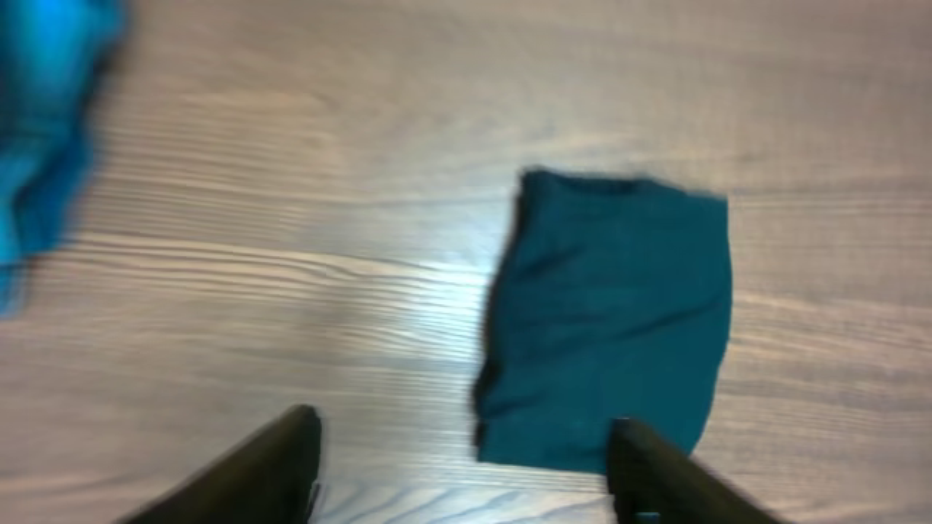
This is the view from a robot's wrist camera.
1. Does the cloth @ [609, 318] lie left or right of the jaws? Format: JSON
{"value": "right"}
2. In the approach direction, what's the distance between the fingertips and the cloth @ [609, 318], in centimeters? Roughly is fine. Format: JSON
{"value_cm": 21}
